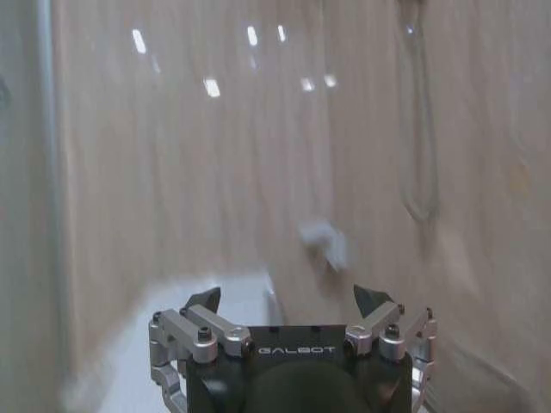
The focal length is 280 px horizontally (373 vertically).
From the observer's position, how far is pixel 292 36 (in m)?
1.093

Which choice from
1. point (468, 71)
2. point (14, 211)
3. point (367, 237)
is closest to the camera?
point (468, 71)

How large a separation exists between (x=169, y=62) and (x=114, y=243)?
0.559m

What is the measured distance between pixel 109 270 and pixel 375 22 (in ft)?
3.490

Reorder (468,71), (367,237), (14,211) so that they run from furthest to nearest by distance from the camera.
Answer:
(14,211)
(367,237)
(468,71)

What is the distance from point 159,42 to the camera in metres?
1.062

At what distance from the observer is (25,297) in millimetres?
914

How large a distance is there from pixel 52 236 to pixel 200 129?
2.006ft

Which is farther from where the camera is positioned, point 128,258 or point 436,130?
point 128,258

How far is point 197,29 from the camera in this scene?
1076 mm

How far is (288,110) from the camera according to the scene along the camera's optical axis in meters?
1.071

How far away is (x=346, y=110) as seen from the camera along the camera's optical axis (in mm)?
824

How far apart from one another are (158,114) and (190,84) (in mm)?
148

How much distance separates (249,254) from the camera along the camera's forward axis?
3.559 ft

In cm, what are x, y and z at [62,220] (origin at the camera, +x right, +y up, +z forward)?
(-81.5, -2.5, 103.3)

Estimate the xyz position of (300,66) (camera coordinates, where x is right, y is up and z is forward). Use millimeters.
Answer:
(81, 424, 1082)

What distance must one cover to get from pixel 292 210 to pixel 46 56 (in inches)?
38.89

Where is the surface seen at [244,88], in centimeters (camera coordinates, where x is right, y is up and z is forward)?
(-13.3, 36.0, 107.8)

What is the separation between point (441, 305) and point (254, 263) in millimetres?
748

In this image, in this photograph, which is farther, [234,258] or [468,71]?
[234,258]

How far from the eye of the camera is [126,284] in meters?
1.042

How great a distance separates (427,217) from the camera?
17.12 inches

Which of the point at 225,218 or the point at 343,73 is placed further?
the point at 225,218
